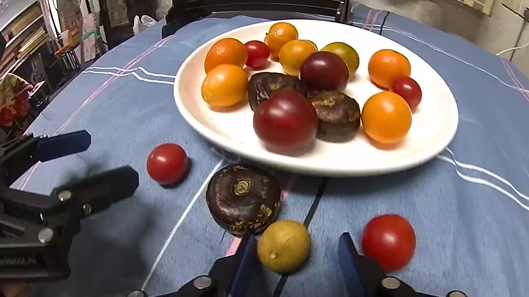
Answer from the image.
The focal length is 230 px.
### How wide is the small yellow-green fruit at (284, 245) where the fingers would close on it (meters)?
Approx. 0.025 m

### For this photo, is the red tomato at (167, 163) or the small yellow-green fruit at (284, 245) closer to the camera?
The small yellow-green fruit

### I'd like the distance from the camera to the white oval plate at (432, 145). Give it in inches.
Approx. 5.1 in

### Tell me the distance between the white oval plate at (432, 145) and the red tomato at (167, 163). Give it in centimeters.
Approx. 17.1 cm

